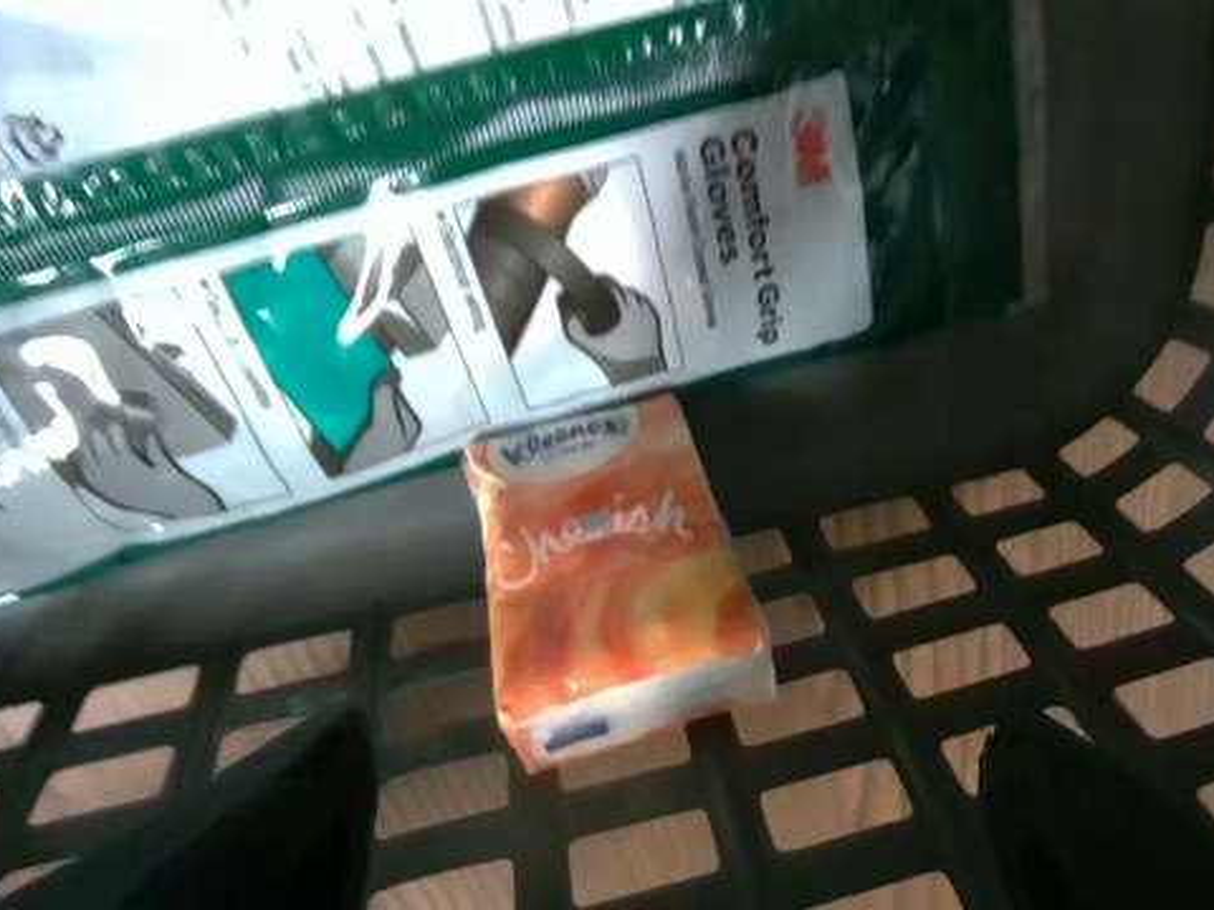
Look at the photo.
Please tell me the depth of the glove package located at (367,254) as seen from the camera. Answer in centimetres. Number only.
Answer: 16.5
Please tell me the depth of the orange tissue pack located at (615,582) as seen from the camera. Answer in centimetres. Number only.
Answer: 15.6
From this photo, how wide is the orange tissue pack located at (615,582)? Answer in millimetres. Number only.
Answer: 48
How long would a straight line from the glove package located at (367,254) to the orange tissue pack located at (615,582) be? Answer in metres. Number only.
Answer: 0.082
